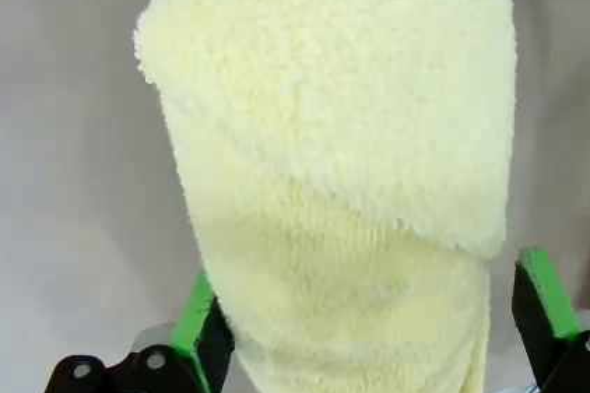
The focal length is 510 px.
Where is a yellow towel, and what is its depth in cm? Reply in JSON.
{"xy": [330, 67], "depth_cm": 8.0}
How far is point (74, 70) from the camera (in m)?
0.136
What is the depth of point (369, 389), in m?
0.109
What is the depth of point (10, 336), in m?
0.174
